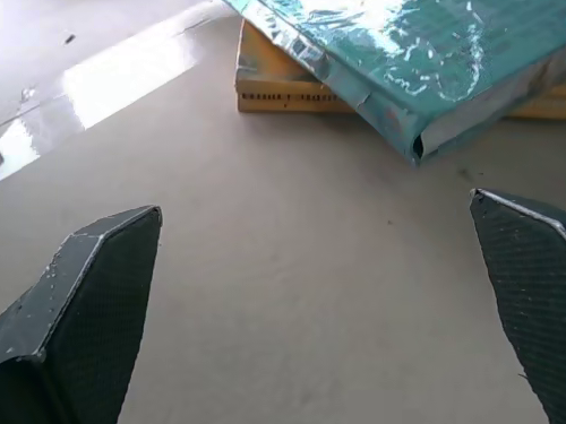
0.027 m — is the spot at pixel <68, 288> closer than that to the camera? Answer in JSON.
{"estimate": false}
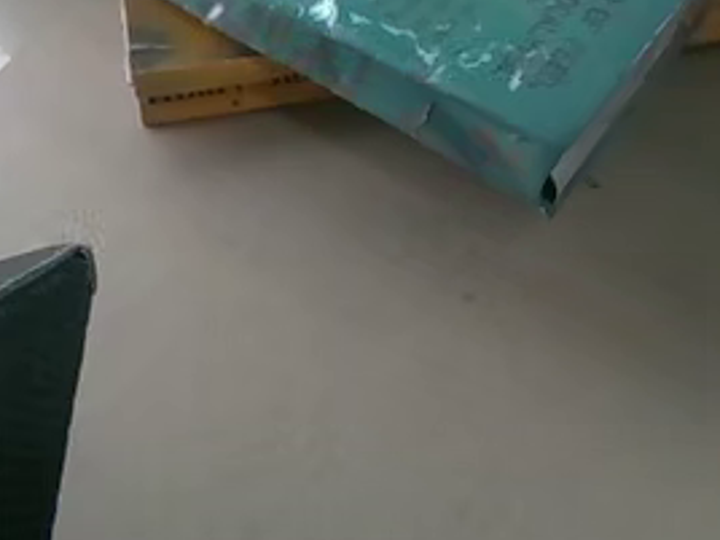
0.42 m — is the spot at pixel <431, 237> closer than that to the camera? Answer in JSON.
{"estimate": true}
